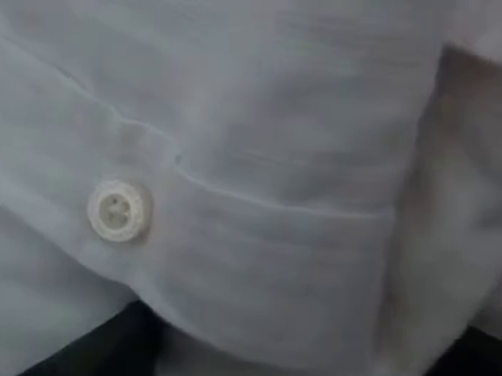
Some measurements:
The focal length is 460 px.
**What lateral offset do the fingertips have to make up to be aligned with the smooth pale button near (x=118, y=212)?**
Left: 3.4 cm.

